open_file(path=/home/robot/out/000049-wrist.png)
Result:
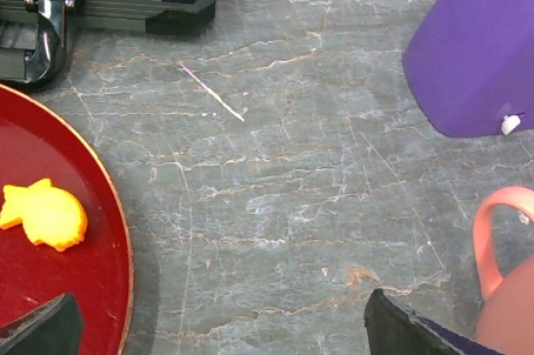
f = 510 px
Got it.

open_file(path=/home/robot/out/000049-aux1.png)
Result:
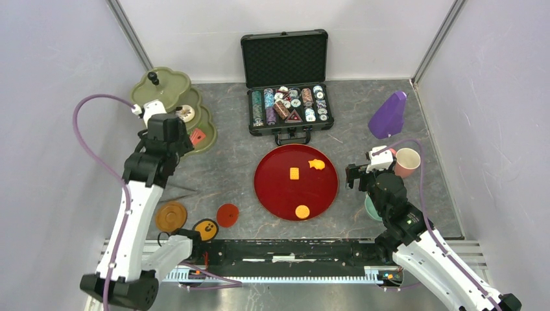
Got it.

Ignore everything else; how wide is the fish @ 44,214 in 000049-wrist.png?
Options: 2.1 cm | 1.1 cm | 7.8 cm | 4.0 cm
4.0 cm
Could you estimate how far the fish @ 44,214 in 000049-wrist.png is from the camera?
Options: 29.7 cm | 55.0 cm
29.7 cm
